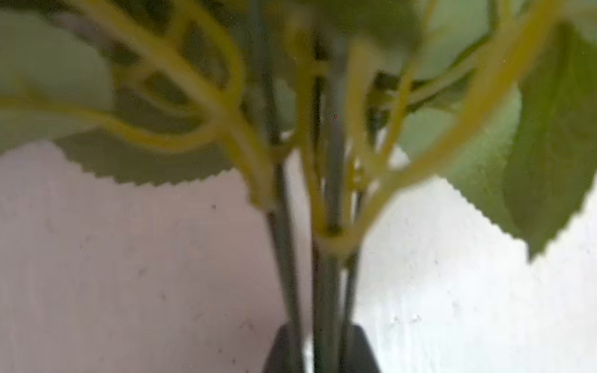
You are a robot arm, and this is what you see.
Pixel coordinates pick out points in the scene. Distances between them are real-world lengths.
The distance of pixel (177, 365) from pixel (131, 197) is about 0.035 meters.
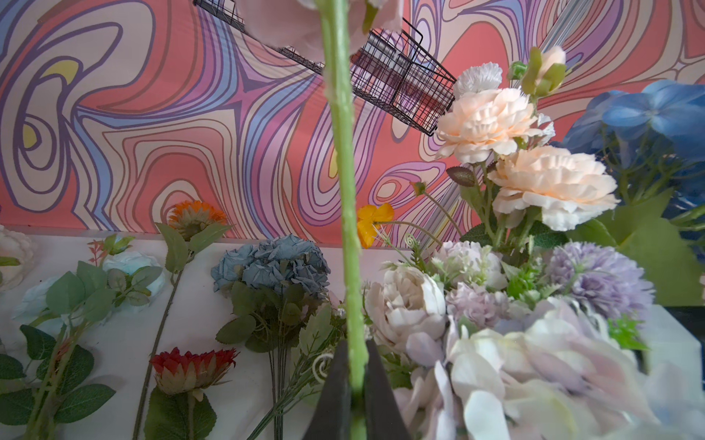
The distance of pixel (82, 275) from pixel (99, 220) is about 0.217 meters.
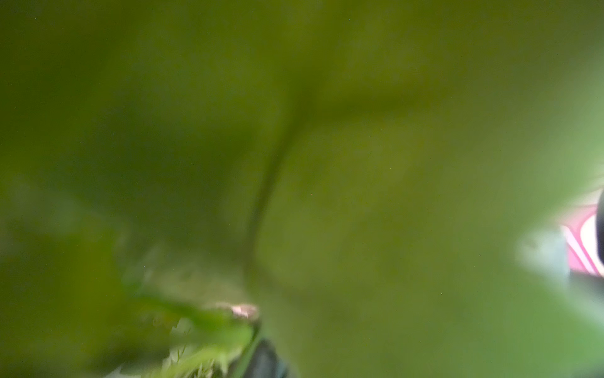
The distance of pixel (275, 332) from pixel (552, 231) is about 0.086 meters.
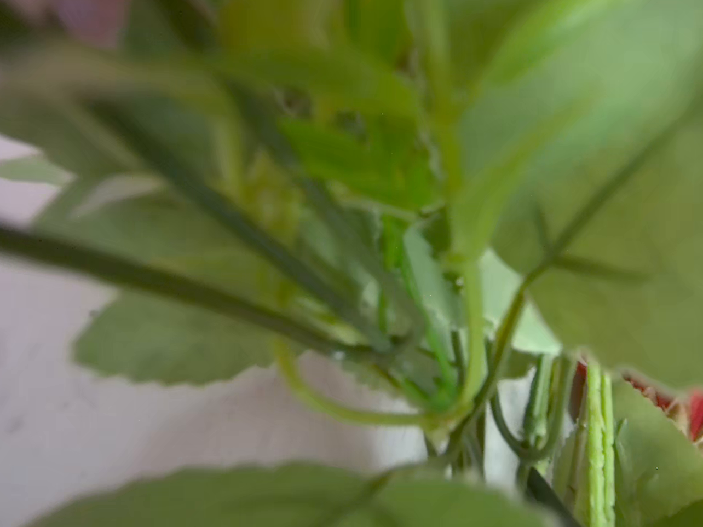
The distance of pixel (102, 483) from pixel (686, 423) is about 0.166 meters.
